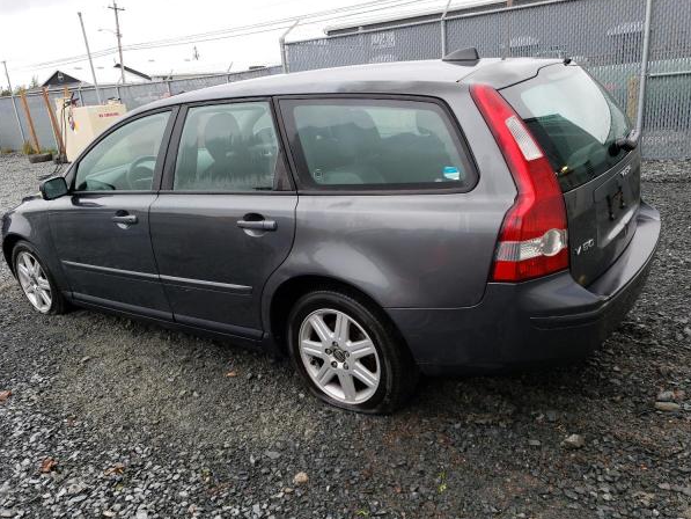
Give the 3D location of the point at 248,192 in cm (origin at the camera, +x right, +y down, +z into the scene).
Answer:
(-50, -34, 307)

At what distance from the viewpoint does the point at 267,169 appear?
302 centimetres

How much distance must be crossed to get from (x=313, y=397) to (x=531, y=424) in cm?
113

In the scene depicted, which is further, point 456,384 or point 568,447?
point 456,384

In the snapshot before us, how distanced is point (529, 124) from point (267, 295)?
4.83 ft

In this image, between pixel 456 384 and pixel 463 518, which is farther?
pixel 456 384

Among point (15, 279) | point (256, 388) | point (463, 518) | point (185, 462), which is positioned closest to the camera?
point (463, 518)

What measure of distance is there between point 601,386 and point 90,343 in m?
3.27

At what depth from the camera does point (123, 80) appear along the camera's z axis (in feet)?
125

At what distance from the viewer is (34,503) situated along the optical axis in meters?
2.59

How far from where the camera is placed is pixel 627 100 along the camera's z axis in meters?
8.08

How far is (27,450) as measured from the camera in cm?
297

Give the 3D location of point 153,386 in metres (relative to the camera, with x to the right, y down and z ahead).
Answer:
(-1.13, 0.74, 3.51)

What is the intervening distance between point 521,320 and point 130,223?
7.69 feet

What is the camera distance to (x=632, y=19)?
7.85 metres

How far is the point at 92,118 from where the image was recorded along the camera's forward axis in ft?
48.8

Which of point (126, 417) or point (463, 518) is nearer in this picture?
point (463, 518)

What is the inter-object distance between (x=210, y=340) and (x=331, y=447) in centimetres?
144

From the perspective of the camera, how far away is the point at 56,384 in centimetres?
363

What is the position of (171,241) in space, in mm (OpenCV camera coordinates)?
(-972, -100, 3352)

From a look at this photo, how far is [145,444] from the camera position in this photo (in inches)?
116

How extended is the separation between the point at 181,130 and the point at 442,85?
161cm

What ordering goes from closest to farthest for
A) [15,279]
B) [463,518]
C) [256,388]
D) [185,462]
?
[463,518] < [185,462] < [256,388] < [15,279]
